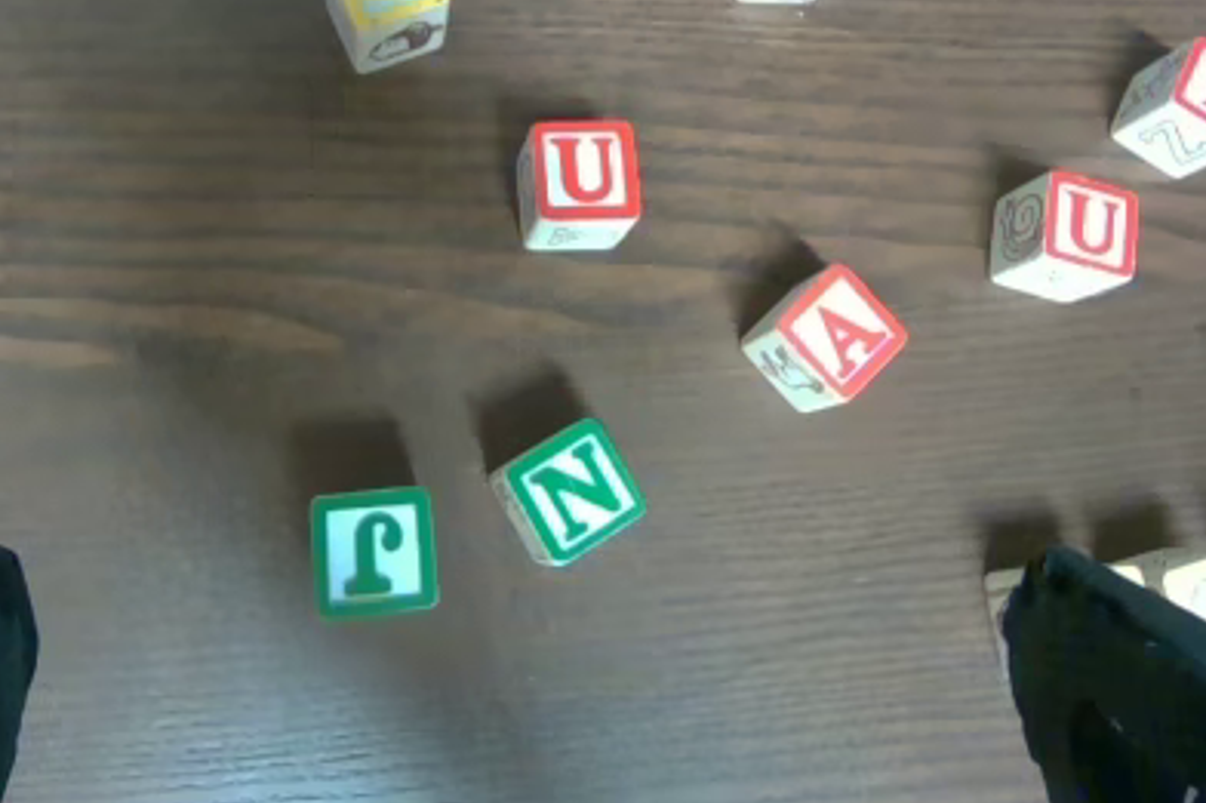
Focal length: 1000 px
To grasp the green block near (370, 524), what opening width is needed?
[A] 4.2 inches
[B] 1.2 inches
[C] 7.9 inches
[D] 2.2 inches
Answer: [B] 1.2 inches
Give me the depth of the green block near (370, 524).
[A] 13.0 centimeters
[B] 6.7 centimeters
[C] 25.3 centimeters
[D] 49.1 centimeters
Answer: [C] 25.3 centimeters
